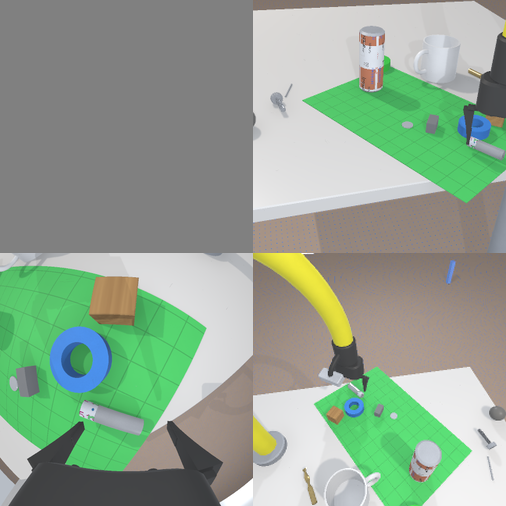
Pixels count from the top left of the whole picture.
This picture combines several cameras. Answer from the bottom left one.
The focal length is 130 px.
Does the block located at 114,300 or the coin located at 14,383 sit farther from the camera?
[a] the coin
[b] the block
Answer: a
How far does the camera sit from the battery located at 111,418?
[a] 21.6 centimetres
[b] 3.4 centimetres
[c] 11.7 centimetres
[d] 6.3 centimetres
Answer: c
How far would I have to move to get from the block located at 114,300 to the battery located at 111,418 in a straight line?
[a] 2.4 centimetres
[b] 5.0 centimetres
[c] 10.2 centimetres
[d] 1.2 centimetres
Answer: c
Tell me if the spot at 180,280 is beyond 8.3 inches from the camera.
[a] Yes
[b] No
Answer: b
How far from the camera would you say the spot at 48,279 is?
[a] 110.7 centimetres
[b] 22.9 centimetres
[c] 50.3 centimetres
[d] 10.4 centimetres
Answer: d
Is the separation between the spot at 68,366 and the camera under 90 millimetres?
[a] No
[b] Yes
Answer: a
